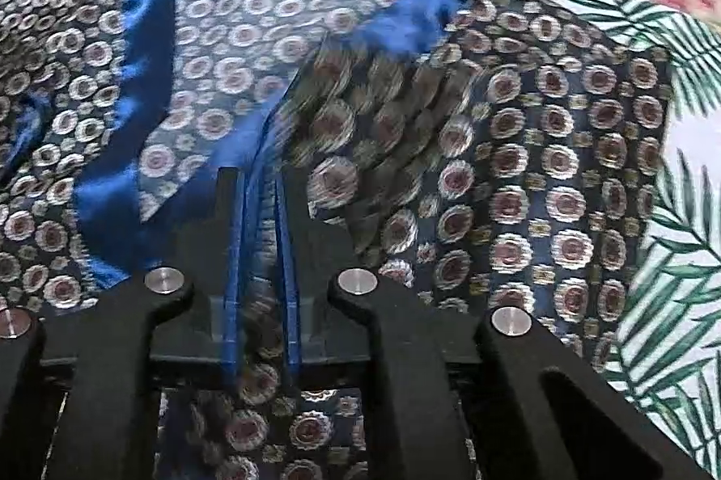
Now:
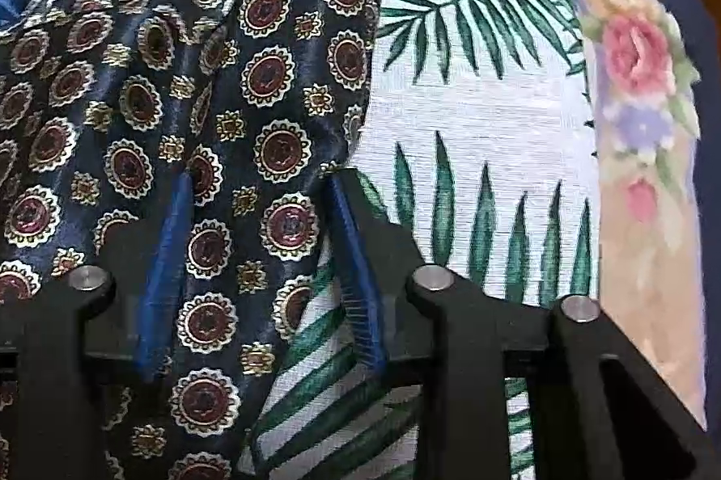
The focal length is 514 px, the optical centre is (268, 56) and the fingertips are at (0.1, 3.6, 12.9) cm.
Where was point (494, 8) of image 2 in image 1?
[696, 73]
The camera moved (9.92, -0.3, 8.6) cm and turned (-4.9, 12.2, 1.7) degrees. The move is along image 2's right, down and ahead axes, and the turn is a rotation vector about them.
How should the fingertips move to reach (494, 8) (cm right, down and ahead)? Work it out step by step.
In image 1: (696, 73)
Lens distortion: too large to triangulate
Depth ~ 15.1 cm
Right of the camera ~ 7.2 cm
Down from the camera ~ -1.5 cm
Offset = (right, down, depth) - fingertips = (7.2, -1.5, 15.1) - (0.1, 3.6, 12.9) = (7.1, -5.1, 2.2) cm
Between the fingers? no
